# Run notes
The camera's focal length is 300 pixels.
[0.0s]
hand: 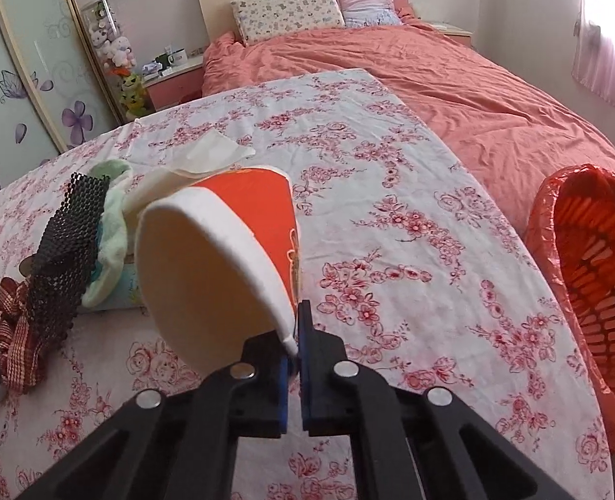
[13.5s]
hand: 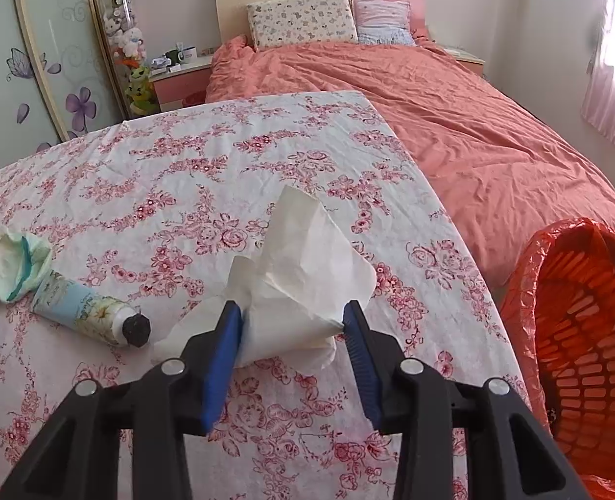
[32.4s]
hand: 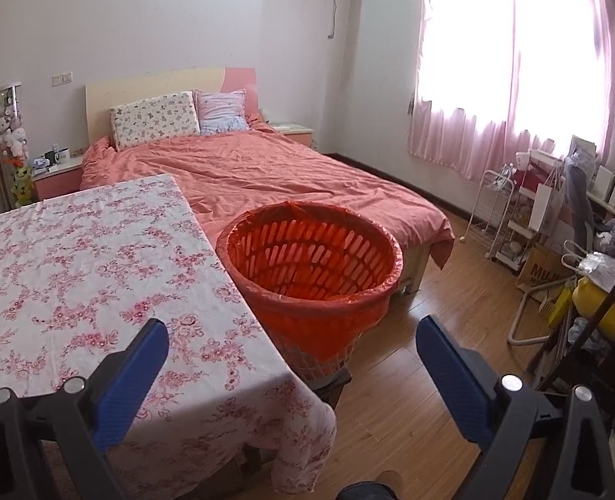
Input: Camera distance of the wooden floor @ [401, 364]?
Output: 1.120 m.
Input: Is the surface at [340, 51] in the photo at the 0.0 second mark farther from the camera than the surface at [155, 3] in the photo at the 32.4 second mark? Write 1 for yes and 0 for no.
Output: 0
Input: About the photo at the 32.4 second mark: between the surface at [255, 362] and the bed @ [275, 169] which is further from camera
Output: The bed @ [275, 169].
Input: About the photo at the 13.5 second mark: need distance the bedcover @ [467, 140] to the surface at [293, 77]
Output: 0.769 m.
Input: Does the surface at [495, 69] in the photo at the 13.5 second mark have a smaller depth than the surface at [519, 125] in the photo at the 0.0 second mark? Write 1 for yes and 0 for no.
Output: 0
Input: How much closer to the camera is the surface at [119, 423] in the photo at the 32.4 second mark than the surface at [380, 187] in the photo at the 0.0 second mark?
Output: 0.137 m.
